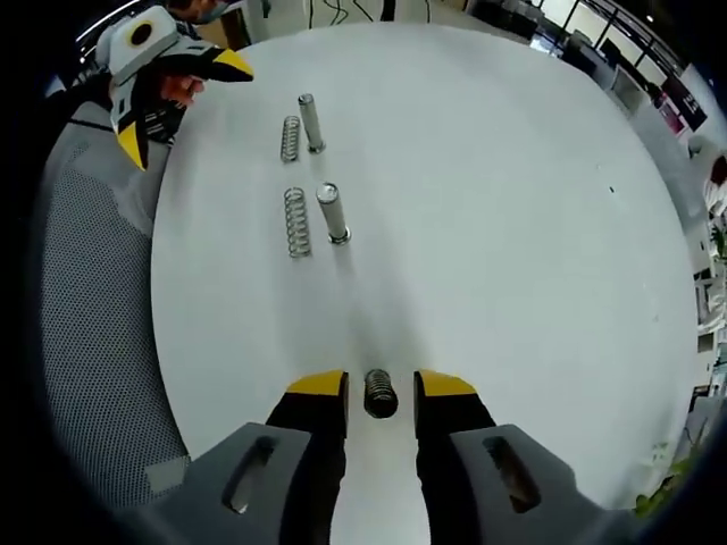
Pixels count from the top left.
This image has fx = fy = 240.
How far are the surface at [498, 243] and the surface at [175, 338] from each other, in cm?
28.3 cm
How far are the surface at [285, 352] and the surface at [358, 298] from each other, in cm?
6.4 cm
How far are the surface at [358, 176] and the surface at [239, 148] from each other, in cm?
13.5 cm
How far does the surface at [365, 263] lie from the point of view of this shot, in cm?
16.9 cm
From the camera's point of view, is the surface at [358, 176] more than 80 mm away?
yes
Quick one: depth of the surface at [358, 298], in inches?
6.4 in
